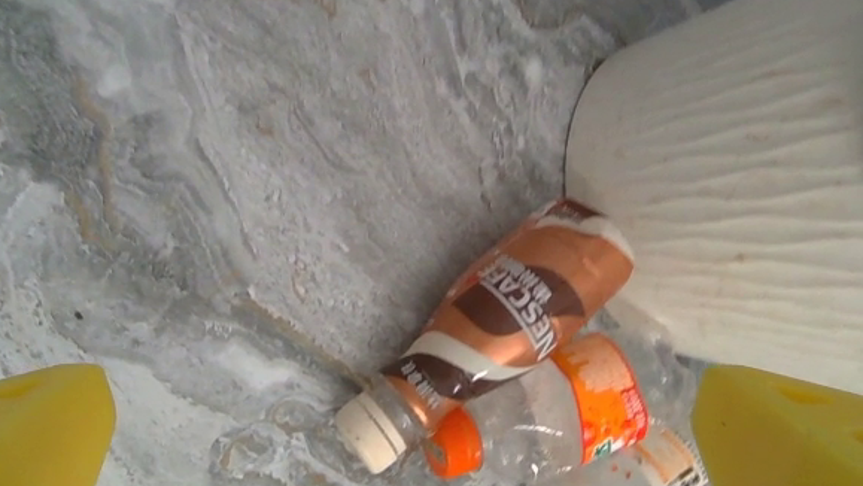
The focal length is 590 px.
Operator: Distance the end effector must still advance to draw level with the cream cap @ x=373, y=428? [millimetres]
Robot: Around 112 mm
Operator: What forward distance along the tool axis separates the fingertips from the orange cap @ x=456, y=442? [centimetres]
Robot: Around 12.3 cm
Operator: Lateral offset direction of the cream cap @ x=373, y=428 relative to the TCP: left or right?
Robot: Left
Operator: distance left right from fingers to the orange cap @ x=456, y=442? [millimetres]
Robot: Right by 27 mm
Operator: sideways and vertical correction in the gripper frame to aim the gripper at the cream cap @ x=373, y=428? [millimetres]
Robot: Left by 11 mm / down by 134 mm
